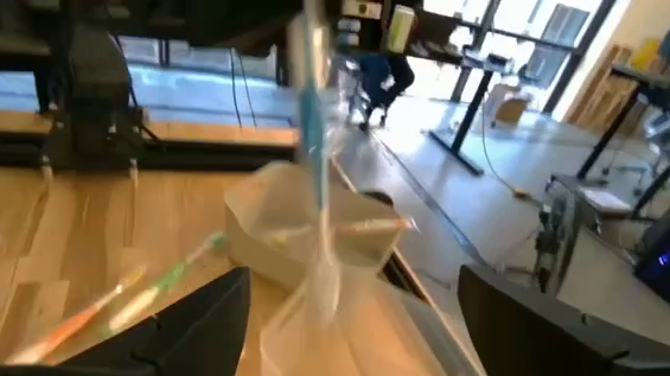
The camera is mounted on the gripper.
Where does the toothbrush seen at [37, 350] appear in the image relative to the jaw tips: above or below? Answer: In the image, the toothbrush seen at [37, 350] is below the jaw tips.
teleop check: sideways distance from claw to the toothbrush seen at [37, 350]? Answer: Probably 25.1 cm left.
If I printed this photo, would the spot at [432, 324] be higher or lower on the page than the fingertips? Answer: The spot at [432, 324] is lower in the photo.
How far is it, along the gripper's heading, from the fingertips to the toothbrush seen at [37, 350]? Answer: 15.9 cm from the fingertips.
